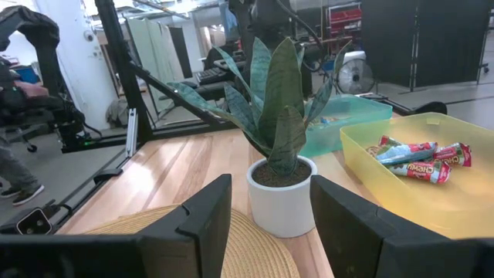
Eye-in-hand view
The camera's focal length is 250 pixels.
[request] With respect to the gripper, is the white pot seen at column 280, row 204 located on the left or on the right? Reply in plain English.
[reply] The side of the gripper that the white pot is on is the right.
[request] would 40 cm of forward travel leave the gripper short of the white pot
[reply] no
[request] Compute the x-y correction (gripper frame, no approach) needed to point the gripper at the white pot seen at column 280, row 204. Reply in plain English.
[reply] The sideways and vertical offset from the gripper's axis to the white pot seen at column 280, row 204 is 2.8 cm right and 12.0 cm down.
